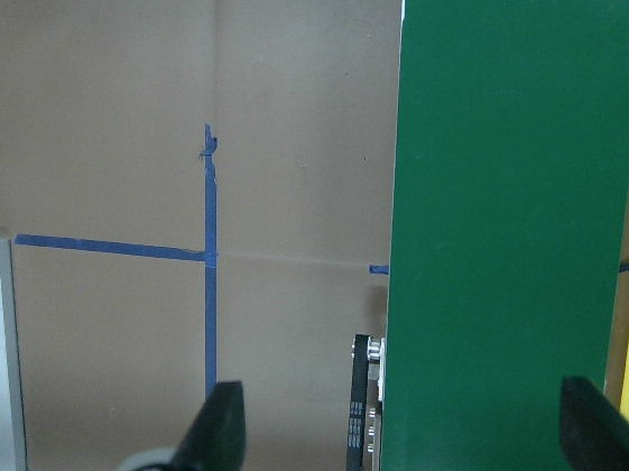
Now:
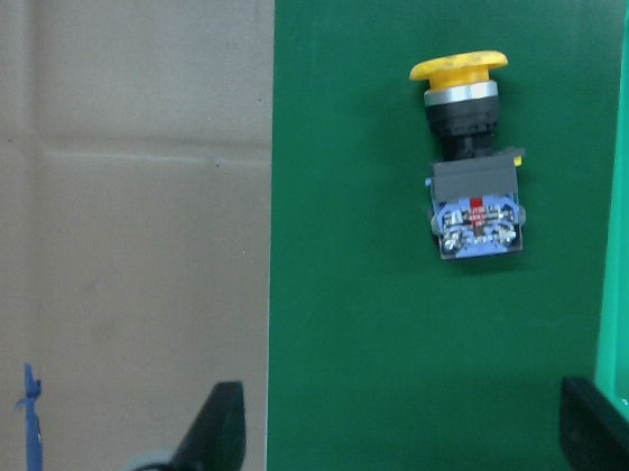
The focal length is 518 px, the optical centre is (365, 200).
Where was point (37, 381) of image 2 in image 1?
[214, 138]
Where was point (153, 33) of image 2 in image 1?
out of view
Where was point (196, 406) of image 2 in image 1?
[331, 156]
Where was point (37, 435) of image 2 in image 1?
[213, 180]
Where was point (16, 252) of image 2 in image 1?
[200, 39]
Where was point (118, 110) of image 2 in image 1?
out of view
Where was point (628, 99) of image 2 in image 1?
out of view
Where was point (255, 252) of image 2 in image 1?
[377, 34]
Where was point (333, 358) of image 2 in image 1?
[448, 69]
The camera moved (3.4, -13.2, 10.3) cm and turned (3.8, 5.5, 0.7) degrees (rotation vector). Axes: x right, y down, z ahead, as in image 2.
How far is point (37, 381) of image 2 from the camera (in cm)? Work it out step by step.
Match in image 1: (214, 138)
Lens distortion: small
Corrected for the turn = (214, 138) rotated by (-3.8, -5.5, -0.7) degrees = (159, 173)
Shift in y = 173 - 381 = -208 px
Pixels from centre = 173 - 200 = -27 px
Depth = (focal length * move down - pixels from centre * move ahead) / shift = (518 * (-13.2) - (-27) * 10.3) / (-208) = (-6837.6 - (-278.1)) / (-208) = -6559.5 / (-208) = 31.5 cm
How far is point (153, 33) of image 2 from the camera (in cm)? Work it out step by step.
Match in image 1: out of view, so can't triangulate
Depth by eye ~ 29.3 cm
